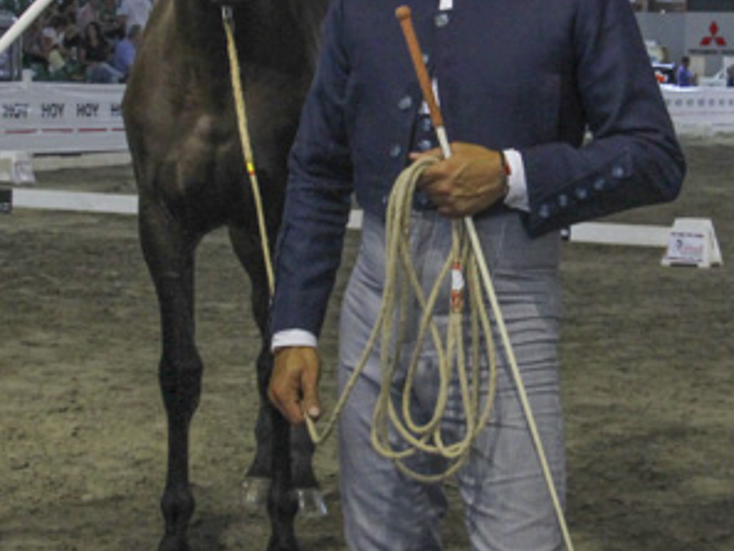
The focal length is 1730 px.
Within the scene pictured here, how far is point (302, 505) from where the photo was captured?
5.20 meters

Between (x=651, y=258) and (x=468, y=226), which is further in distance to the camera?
(x=651, y=258)

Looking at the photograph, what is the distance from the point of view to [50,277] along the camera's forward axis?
9.56 meters

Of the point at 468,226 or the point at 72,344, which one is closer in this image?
the point at 468,226

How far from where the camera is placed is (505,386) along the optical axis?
2.63m

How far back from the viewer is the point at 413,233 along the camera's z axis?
8.89 feet

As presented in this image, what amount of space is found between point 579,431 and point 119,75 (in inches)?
605

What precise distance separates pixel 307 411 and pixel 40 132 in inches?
590

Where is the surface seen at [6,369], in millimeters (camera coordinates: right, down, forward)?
(-1466, 377, 7146)

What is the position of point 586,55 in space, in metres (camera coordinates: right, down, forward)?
(0.35, -0.35, 2.70)

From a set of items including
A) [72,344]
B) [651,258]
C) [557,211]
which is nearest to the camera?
[557,211]

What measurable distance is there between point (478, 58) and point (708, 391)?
4472mm

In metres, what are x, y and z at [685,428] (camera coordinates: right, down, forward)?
(1.15, 0.55, 6.29)

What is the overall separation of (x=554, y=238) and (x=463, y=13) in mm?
384

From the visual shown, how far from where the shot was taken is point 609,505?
17.2 feet

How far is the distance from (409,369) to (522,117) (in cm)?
43

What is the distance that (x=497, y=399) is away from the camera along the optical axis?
104 inches

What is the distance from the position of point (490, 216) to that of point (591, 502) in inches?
109

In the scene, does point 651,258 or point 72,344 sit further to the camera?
point 651,258

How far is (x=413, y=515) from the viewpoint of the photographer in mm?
2710

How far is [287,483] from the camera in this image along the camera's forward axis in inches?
175

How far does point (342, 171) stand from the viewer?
2967 mm

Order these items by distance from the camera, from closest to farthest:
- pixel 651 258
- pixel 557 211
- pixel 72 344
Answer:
pixel 557 211, pixel 72 344, pixel 651 258
